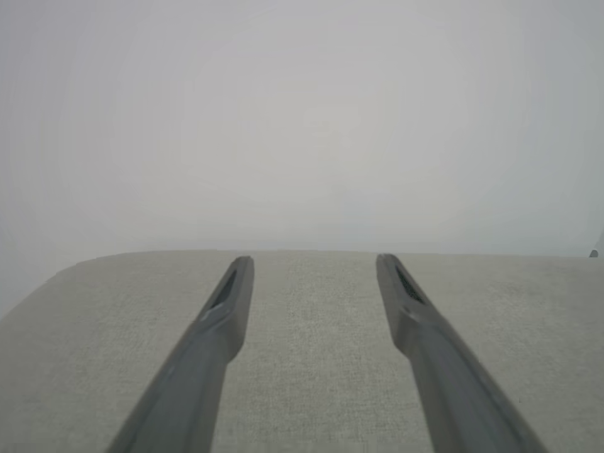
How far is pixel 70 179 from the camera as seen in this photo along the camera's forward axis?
510mm

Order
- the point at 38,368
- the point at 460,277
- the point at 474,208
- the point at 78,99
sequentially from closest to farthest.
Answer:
1. the point at 38,368
2. the point at 460,277
3. the point at 78,99
4. the point at 474,208

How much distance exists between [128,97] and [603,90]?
2.692 ft

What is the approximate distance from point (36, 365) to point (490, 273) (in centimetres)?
48.2

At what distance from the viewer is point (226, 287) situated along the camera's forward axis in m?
0.090

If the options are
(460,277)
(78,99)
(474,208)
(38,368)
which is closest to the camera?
(38,368)

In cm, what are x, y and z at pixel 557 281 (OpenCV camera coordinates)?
(31.8, 6.9, 36.0)

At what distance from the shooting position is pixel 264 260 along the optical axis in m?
0.410

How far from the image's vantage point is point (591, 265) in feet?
1.310

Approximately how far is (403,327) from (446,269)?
34.7 cm

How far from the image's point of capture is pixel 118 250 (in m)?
0.570

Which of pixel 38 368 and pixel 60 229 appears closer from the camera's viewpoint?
pixel 38 368

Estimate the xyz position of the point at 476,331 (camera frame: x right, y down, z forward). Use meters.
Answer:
(0.166, 0.100, 0.285)

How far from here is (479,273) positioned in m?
0.375

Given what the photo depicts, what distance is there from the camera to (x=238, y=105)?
0.476 m

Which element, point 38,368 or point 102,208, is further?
point 102,208

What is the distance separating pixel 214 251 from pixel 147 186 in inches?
7.49

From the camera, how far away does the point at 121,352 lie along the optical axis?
0.274 meters

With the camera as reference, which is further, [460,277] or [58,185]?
[58,185]

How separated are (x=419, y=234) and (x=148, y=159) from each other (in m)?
0.513

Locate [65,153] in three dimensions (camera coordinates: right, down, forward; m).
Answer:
(-0.379, -0.118, 0.491)

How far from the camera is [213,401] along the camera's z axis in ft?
0.233

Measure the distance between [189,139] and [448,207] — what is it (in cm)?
48.7
